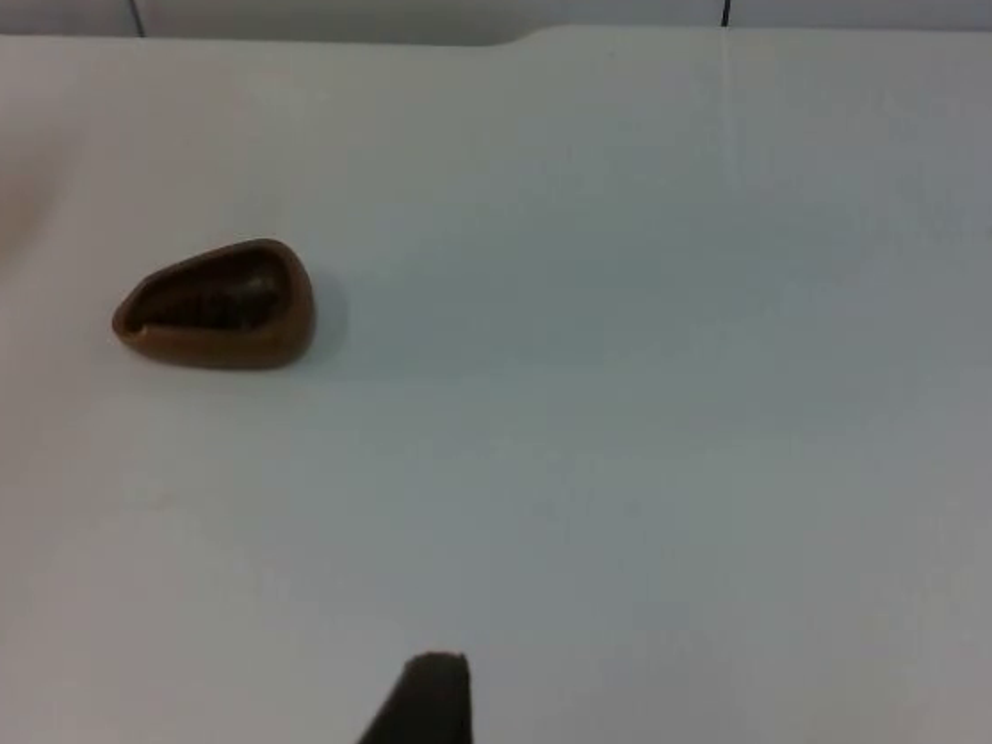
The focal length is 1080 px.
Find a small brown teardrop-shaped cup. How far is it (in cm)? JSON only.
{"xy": [227, 308], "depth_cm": 53.4}
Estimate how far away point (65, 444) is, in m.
0.504
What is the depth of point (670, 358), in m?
0.533
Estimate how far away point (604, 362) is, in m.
0.532
